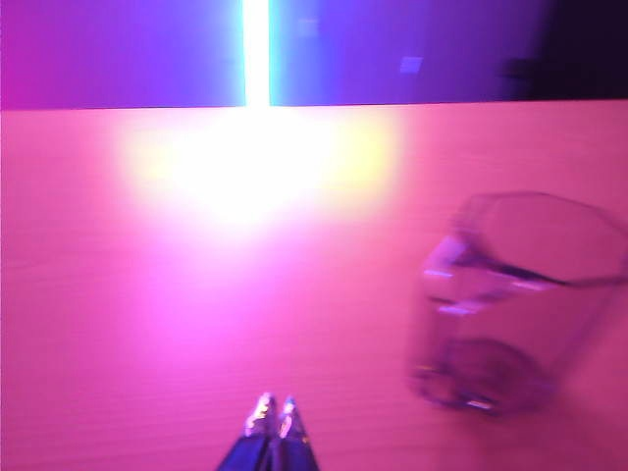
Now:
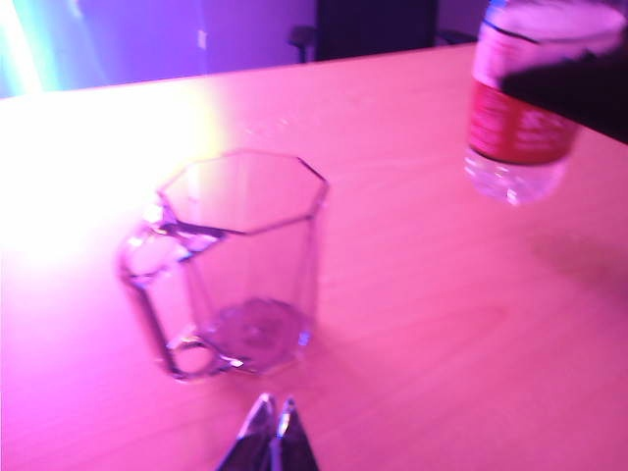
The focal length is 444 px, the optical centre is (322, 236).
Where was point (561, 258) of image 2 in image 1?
out of view
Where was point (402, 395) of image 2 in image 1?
out of view
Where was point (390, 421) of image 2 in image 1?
out of view
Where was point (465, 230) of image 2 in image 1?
out of view
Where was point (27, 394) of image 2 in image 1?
[285, 375]
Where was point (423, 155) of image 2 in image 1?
out of view
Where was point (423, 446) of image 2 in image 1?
out of view
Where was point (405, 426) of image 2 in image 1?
out of view
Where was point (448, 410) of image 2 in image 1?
out of view
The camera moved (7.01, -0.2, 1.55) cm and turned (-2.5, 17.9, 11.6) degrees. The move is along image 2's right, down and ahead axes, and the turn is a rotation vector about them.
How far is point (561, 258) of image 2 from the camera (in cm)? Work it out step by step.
Match in image 1: out of view, so can't triangulate
Depth: about 34.6 cm
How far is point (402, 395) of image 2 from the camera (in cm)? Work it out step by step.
Match in image 1: out of view, so can't triangulate
Depth: about 24.3 cm
